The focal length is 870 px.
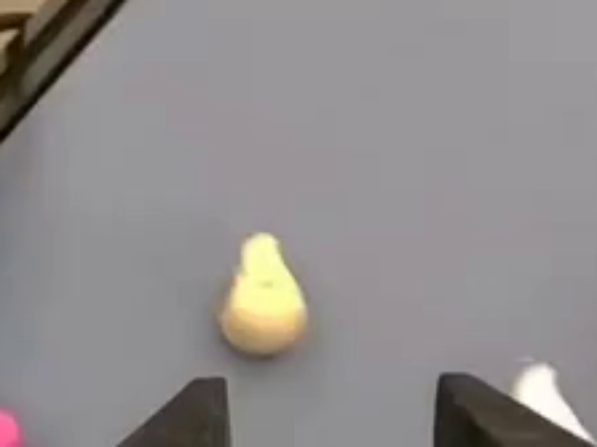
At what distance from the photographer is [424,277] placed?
258mm

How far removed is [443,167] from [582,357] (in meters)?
0.073

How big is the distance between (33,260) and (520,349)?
0.461 feet

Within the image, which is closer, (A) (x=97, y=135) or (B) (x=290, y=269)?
(B) (x=290, y=269)

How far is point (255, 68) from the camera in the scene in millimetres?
297

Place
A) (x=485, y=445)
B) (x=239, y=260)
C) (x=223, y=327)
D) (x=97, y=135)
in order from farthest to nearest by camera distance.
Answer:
(x=97, y=135) → (x=239, y=260) → (x=223, y=327) → (x=485, y=445)

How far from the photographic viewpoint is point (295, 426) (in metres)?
0.227

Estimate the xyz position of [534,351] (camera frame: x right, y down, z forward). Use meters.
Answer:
(0.066, 0.036, 0.247)

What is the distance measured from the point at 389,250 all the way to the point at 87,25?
131mm

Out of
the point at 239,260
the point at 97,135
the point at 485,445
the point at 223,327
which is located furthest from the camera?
the point at 97,135

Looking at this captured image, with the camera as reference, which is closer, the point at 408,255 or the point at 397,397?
the point at 397,397

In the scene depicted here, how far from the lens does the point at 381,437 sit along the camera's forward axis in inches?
8.97

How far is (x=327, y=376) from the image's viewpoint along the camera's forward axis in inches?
9.30

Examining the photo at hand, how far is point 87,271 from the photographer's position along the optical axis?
24.6cm

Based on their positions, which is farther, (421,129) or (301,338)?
(421,129)

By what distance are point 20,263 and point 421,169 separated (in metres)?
0.126

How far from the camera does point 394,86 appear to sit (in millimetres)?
299

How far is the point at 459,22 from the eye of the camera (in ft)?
1.051

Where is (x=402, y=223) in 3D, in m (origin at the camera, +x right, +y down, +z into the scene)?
(0.031, 0.000, 0.268)

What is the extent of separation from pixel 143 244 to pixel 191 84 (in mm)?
65

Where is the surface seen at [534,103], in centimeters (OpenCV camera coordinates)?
(7.9, -4.0, 30.2)

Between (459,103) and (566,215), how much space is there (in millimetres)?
53

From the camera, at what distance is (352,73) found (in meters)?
0.300
